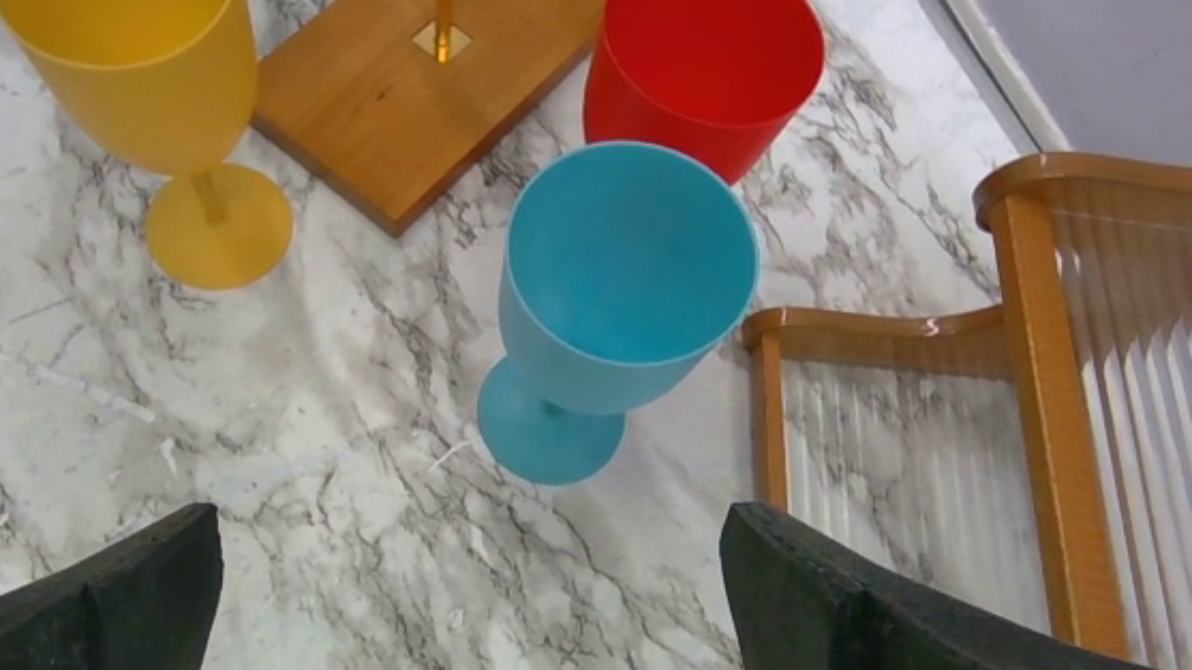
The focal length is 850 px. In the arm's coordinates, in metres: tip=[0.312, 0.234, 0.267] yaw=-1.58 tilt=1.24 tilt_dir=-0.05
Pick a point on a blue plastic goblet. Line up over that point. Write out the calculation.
Blue plastic goblet: pixel (632, 251)
Going straight down, the gripper lands at: (422, 648)
Offset right in the image: about 0.072 m
Offset up in the image: about 0.136 m
Image right, in the arm's axes = (cos(yaw), sin(yaw)) = (cos(-1.58), sin(-1.58)) = (-0.009, -1.000)
Image up, in the arm's axes = (-sin(yaw), cos(yaw)) = (1.000, -0.009)
Move = offset right * image right + offset up * image up = 0.072 * (-0.009, -1.000) + 0.136 * (1.000, -0.009) = (0.135, -0.073) m
Target = tip + move = (0.312, 0.234) + (0.135, -0.073) = (0.447, 0.161) m
Length of the move = sqrt(0.135^2 + (-0.073)^2) = 0.153 m
Already lined up (within 0.02 m)? 0.153 >= 0.02, so no
